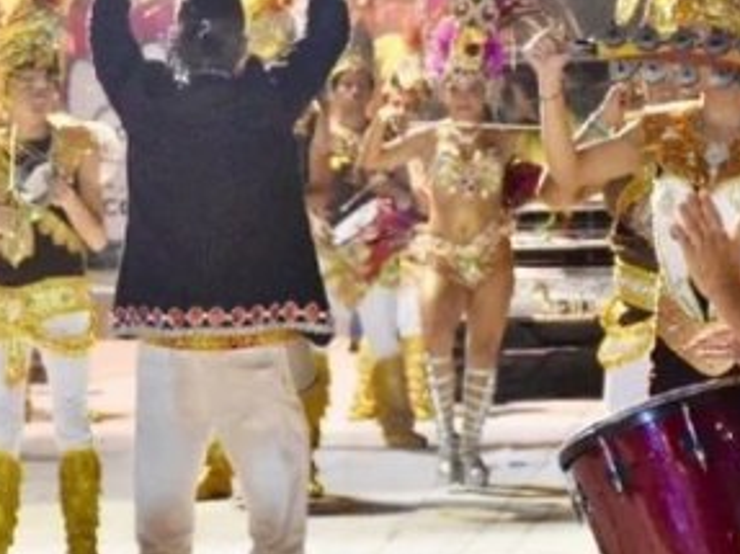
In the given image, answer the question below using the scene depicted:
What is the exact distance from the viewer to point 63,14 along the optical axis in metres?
11.3

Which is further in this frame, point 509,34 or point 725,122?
point 509,34

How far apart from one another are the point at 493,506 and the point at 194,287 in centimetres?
531

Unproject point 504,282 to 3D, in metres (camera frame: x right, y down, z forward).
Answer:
(0.64, 0.02, 14.14)

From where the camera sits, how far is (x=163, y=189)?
8.54 m

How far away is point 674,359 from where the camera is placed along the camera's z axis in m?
8.35

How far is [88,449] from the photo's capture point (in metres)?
11.5

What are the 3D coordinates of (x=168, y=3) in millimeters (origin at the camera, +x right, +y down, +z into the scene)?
(-1266, -1721, 18572)

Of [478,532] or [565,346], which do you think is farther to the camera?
[565,346]

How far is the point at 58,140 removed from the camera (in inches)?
442

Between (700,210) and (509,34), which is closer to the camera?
(700,210)

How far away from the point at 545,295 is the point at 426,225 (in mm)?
3259

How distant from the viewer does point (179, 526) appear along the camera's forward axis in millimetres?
8491

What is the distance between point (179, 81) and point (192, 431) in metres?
1.01

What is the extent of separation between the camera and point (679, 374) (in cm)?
833

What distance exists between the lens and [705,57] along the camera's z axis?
812cm

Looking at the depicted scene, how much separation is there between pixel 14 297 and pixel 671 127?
376cm

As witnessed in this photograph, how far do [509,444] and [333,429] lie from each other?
1.58m

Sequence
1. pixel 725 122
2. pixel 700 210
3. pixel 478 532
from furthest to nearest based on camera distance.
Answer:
1. pixel 478 532
2. pixel 725 122
3. pixel 700 210

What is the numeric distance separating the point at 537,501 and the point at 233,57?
5552mm

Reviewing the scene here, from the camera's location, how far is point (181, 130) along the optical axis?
8486 millimetres

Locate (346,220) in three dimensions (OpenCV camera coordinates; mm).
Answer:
(-130, -319, 16589)

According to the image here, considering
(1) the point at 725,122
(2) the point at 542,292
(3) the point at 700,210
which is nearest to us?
(3) the point at 700,210
